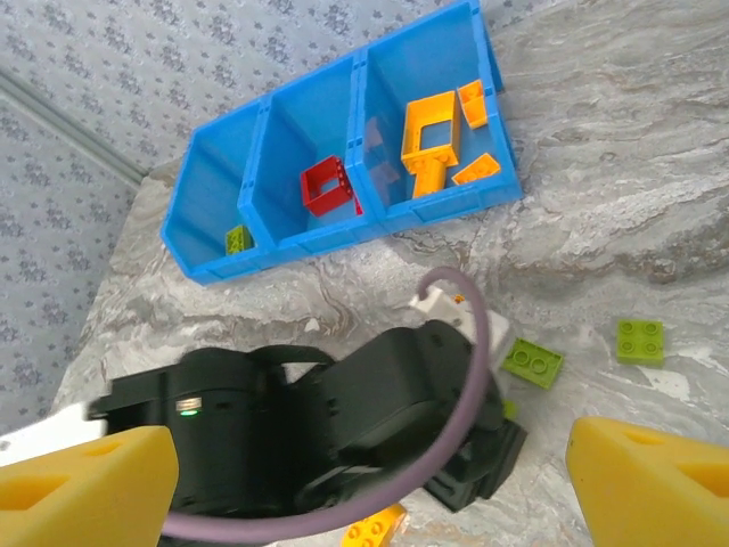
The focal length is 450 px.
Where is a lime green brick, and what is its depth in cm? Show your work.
Pixel: (530, 361)
Opposite edges: (526, 379), (540, 348)
Size in the image = √((540 − 526)² + (379 − 348)²) = 34 px
Real size ≈ 3.0 cm
Distance = focal length × real size / size in the image = 450 × 3.0 / 34 = 39.7 cm
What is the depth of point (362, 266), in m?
0.549
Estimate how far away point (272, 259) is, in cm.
57.5
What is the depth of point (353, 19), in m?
0.661
